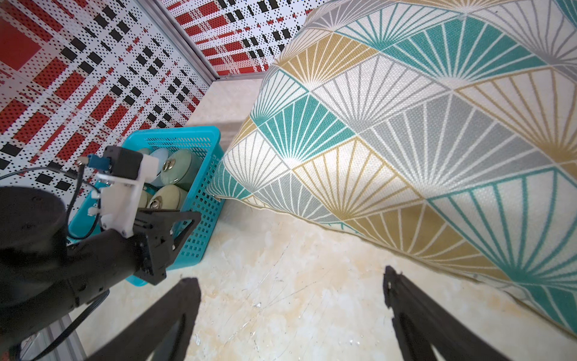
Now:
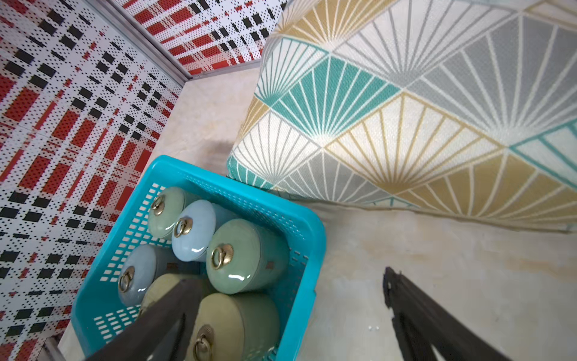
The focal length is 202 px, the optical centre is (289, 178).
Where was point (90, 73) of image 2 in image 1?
[130, 64]
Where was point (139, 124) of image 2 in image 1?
[165, 115]
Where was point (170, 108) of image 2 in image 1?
[196, 104]
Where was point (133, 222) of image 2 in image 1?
hidden
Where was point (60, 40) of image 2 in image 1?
[110, 32]
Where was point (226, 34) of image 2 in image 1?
[256, 43]
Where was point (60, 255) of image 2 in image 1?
hidden
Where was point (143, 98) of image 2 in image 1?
[173, 92]
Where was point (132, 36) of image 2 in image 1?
[171, 35]
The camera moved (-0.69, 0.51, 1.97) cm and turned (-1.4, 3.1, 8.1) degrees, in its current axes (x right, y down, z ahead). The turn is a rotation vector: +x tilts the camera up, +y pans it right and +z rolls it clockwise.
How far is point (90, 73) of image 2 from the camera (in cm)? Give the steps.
Same point in image 1: (130, 64)
Lens distortion: small, but non-square pixels can throw off triangulation
Depth by eye ≈ 50.9 cm
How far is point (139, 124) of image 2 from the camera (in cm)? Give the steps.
Same point in image 1: (165, 115)
Lens distortion: small
Corrected for the turn = (165, 115) rotated by (1.4, -3.1, -8.1) degrees = (140, 127)
Shift in y = 127 − 124 = 3 px, too small to triangulate
Depth by eye ≈ 61.3 cm
